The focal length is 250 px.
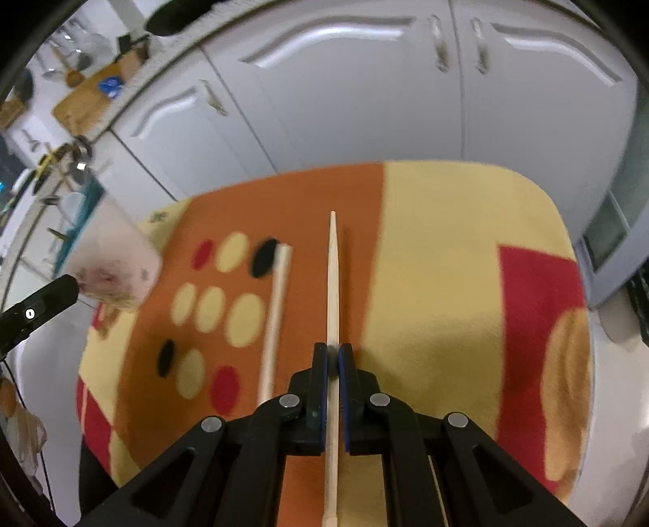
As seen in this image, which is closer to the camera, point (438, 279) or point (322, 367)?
point (322, 367)

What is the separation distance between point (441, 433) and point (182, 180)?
0.870 m

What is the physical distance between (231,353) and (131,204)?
766 mm

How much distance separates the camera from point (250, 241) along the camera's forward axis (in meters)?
0.213

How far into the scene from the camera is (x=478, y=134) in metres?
0.354

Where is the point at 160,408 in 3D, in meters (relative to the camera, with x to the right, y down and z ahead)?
(-0.145, 0.105, 0.164)

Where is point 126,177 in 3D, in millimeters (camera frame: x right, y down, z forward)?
(-636, -352, 546)

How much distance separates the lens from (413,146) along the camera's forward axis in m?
0.435

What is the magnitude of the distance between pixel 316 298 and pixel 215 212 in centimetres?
17.9

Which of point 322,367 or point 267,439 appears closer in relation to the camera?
point 267,439

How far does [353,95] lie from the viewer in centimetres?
35.9

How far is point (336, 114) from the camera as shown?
407 millimetres

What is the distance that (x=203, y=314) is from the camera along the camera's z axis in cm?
19.3

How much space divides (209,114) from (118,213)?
16.03 inches

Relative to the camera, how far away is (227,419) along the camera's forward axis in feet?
0.469

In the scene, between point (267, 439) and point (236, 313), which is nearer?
point (267, 439)

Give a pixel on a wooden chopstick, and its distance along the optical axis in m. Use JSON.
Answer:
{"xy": [333, 283], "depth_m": 0.151}

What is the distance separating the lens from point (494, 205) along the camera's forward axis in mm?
153
